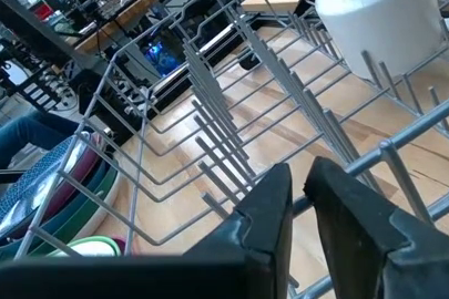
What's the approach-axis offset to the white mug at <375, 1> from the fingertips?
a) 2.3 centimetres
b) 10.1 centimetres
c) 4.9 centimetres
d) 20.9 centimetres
d
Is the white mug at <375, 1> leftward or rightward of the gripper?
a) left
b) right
b
